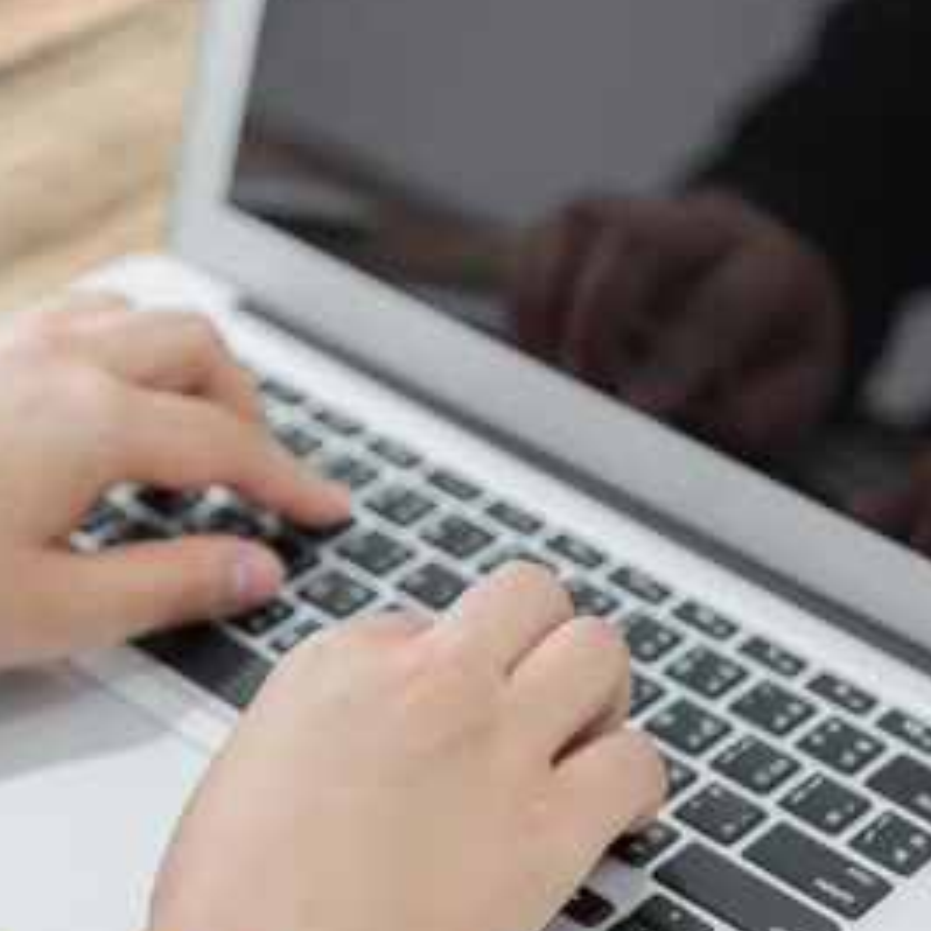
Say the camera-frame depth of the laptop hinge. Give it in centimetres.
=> approx. 112.8 cm
